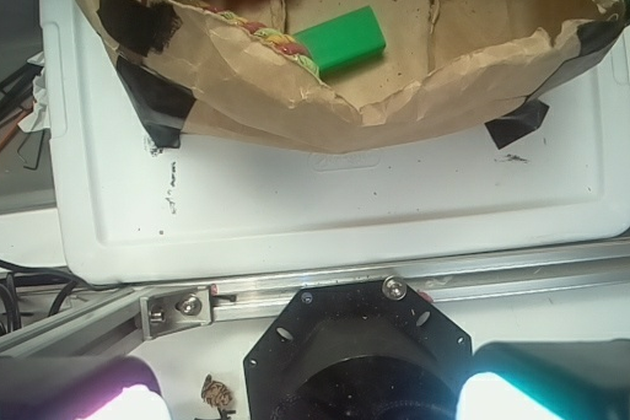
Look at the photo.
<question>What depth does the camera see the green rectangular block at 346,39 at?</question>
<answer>26.3cm</answer>
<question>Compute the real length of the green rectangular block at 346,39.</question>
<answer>4.9cm</answer>
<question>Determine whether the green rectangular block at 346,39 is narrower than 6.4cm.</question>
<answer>Yes</answer>
